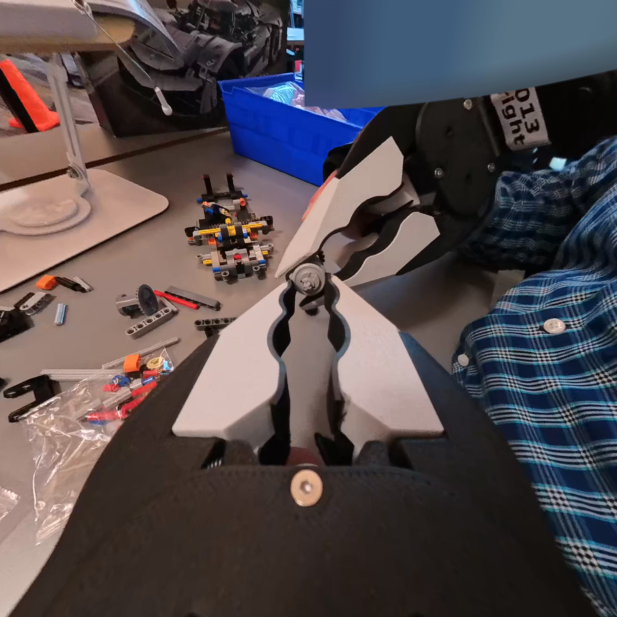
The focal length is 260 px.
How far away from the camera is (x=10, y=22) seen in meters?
0.19

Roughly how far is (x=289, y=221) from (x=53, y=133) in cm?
47.4

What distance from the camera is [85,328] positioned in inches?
8.74

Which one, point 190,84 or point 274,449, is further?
point 190,84

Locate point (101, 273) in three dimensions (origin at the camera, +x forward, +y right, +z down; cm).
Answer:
(26.4, -21.1, -3.5)

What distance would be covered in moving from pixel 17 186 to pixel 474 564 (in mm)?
549

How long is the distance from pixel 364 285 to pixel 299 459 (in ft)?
0.41

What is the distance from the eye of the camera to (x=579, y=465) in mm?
126

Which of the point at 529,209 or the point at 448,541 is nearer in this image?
the point at 448,541

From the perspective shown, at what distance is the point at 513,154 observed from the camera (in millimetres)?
161

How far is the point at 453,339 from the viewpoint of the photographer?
10.30 inches

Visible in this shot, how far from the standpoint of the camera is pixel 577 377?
14.6 cm

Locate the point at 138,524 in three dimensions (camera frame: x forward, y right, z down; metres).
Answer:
(0.045, -0.029, 0.037)

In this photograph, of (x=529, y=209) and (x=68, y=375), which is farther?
(x=529, y=209)

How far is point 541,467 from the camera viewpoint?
0.13m

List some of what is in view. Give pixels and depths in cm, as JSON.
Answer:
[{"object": "plaid sleeve", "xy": [534, 367], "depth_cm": 16.4}, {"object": "blue bin", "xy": [283, 133], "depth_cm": 40.9}, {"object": "white stand", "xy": [67, 200], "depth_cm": 31.6}, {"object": "partly built chassis", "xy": [233, 240], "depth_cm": 30.4}]

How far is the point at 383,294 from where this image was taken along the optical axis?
29.2 cm

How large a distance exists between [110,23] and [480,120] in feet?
1.19
